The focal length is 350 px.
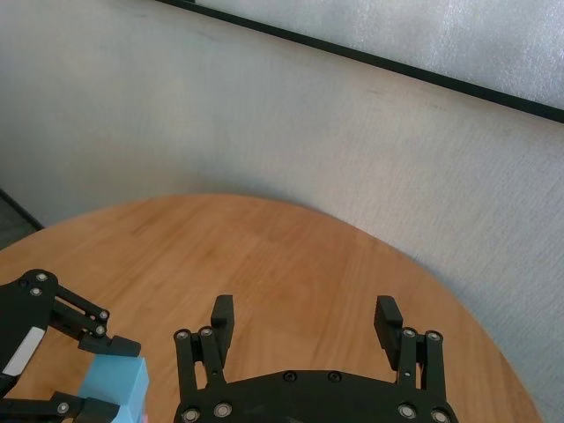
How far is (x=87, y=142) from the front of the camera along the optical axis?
0.962 m

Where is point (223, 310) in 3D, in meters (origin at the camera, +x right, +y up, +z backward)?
(-0.026, -0.043, -0.153)

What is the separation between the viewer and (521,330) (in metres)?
0.465

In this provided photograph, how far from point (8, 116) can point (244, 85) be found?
3.712 ft

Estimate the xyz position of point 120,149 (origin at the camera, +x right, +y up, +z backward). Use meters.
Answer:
(-0.410, 0.163, -0.877)

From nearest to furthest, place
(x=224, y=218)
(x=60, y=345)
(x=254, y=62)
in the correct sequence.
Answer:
(x=60, y=345) < (x=224, y=218) < (x=254, y=62)

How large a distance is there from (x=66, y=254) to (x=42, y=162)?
3.367 ft

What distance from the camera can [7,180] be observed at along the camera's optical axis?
1.515m

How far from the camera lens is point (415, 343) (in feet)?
0.445

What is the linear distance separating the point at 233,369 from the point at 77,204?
42.88 inches

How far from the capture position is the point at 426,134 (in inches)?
17.43

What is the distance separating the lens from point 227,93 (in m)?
0.608

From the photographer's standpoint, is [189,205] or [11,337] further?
[189,205]

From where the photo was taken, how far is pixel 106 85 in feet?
2.633

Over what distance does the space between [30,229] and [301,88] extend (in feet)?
5.030

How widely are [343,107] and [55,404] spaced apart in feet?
1.485

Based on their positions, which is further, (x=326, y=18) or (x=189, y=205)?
(x=189, y=205)

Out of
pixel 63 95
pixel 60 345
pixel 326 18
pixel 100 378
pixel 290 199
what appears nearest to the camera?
pixel 100 378

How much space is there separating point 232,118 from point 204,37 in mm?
141

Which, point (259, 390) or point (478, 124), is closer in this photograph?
point (259, 390)

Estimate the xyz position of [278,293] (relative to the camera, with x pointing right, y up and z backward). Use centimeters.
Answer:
(-0.4, -9.4, -41.1)

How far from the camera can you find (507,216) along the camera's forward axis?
0.423 metres

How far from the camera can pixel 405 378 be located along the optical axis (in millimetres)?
121
